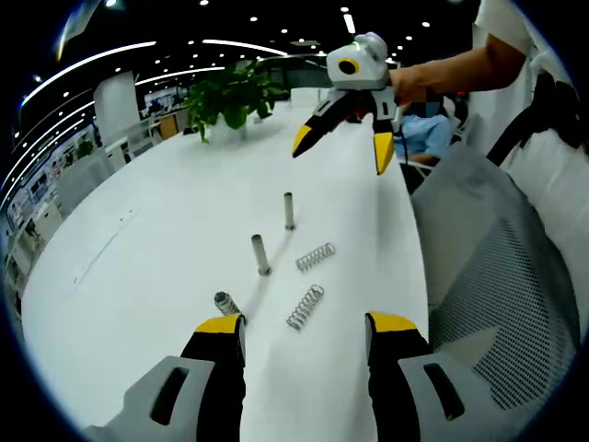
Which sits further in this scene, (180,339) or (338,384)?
(180,339)

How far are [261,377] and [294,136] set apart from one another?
68.0 cm

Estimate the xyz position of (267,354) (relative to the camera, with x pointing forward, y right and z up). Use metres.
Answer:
(0.158, -0.034, -0.127)

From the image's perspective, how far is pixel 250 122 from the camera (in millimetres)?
898

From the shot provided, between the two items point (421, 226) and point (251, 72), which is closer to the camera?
point (421, 226)

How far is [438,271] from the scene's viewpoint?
0.236 m

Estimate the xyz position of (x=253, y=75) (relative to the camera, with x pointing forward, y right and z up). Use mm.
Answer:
(485, -157, 489)

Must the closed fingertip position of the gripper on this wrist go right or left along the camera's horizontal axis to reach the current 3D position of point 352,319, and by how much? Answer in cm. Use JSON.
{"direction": "right", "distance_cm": 5.0}

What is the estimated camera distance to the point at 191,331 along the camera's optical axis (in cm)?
16.9

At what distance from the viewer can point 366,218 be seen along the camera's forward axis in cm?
30.6

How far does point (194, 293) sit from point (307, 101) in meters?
1.488

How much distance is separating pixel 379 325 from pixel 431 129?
1.175 m

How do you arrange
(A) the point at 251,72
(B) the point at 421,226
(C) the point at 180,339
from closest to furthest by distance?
(C) the point at 180,339 → (B) the point at 421,226 → (A) the point at 251,72

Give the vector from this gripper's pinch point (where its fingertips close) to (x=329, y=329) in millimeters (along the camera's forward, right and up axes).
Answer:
(63, 25, -48)

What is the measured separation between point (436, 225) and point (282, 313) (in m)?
0.279

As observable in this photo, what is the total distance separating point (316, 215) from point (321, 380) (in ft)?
0.774

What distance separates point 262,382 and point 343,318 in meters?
0.107

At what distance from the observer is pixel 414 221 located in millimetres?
300

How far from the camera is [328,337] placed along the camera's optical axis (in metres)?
0.172

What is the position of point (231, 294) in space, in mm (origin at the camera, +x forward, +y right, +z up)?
(209, -83, -82)

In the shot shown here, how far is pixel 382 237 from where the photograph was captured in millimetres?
275

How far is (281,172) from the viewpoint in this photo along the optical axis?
1.405 ft

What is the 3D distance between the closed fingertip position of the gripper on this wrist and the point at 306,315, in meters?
0.085

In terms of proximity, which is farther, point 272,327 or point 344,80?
point 344,80

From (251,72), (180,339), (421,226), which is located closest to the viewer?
(180,339)

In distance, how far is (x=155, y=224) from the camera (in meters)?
0.306

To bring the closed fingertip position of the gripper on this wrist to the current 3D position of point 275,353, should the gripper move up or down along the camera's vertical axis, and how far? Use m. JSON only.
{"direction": "down", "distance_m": 0.067}
